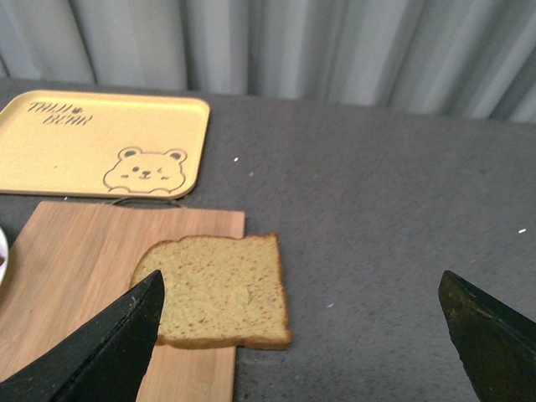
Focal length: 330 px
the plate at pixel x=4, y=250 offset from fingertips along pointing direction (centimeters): 17.6
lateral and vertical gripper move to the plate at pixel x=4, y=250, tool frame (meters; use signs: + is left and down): +0.262, +0.127
